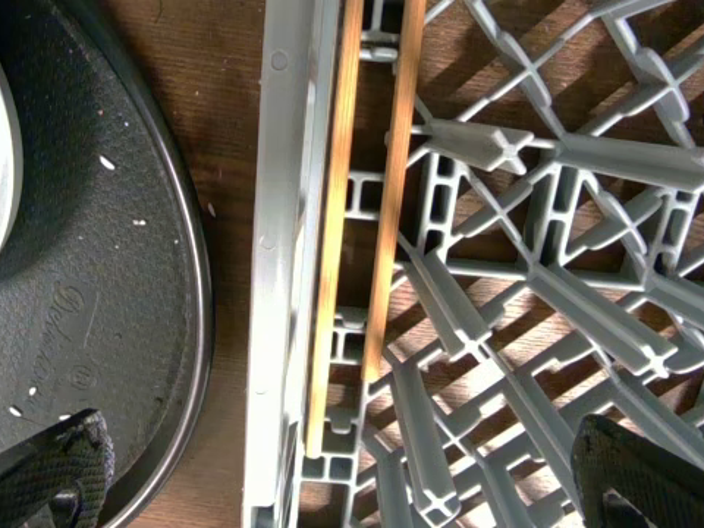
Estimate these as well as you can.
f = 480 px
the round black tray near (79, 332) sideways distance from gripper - 12 centimetres left
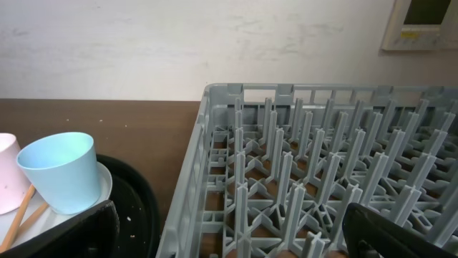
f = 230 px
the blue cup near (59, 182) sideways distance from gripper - 19 centimetres left
